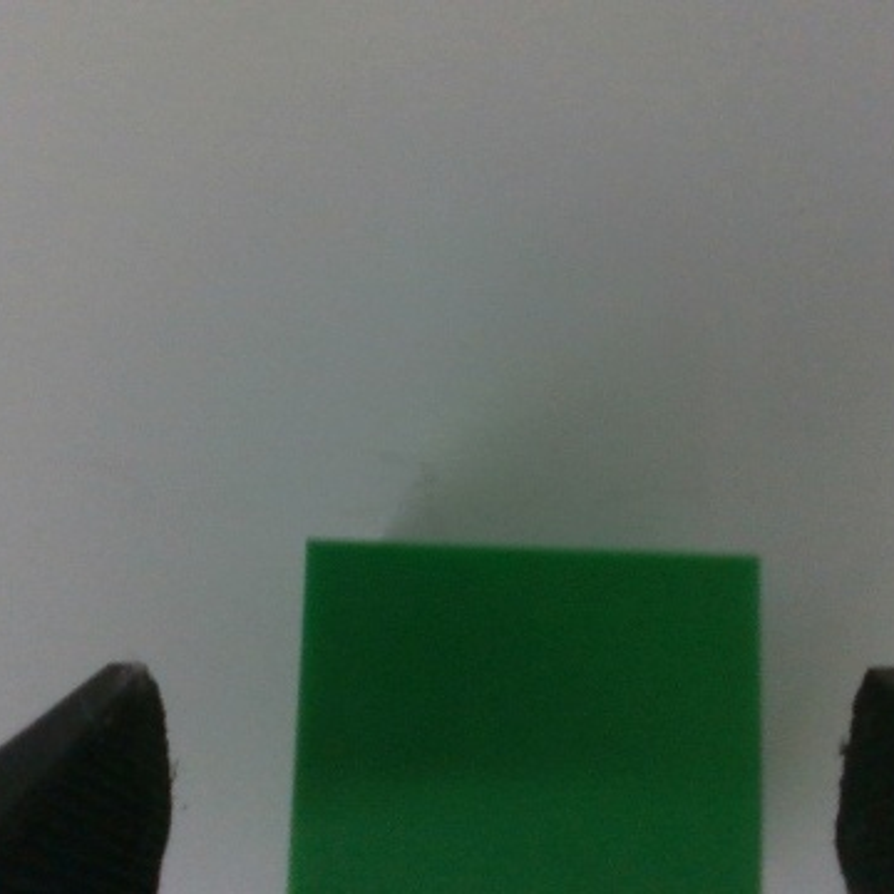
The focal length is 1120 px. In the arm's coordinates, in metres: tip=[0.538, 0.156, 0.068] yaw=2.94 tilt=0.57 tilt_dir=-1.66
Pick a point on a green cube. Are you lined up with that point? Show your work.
Green cube: pixel (527, 716)
Spot straight below the gripper: (501, 749)
Gap right in the picture ≈ 0.003 m
Gap up in the picture ≈ 0.004 m
Picture right, in the arm's axes = (cos(yaw), sin(yaw)) = (cos(2.94), sin(2.94)) = (-0.980, 0.200)
Picture up, in the arm's axes = (-sin(yaw), cos(yaw)) = (-0.200, -0.980)
Move = gap right × picture right + gap up × picture up = 0.003 × (-0.980, 0.200) + 0.004 × (-0.200, -0.980) = (-0.004, -0.003) m
New position = tip + move = (0.538, 0.156) + (-0.004, -0.003) = (0.534, 0.153) m
Length of the move = √((-0.004)² + (-0.003)²) = 0.005 m
Lined up (within 0.02 m)? 0.005 < 0.02, so yes
